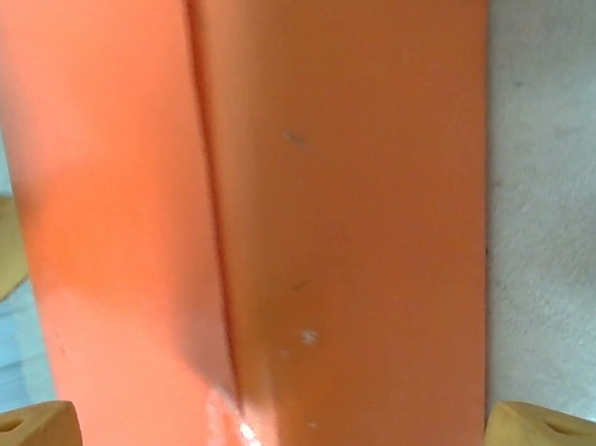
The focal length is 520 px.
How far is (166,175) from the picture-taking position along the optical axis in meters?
0.09

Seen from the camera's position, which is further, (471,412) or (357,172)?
(471,412)

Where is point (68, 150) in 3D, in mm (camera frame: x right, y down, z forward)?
(-57, -18, 126)

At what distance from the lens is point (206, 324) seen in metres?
0.09

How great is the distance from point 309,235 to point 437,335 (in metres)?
0.04

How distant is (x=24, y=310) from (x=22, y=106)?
0.56m

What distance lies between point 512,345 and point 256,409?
7.3 cm

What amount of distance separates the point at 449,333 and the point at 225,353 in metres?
0.05

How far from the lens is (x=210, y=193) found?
0.267 feet

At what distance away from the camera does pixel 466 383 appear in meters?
0.12

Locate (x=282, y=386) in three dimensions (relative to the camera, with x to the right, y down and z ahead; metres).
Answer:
(-0.003, 0.027, 0.085)

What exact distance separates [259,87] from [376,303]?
0.04m

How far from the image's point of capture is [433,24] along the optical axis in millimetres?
97

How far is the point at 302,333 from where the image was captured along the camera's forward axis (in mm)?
84

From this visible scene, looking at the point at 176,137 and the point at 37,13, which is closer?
the point at 176,137

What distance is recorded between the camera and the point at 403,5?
3.57 inches

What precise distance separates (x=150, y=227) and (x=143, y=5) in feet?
0.13

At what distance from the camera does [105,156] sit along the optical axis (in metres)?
0.11

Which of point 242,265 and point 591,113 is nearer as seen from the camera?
point 242,265

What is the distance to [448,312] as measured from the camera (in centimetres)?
10.8

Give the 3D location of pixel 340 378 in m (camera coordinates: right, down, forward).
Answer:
(0.007, 0.027, 0.089)
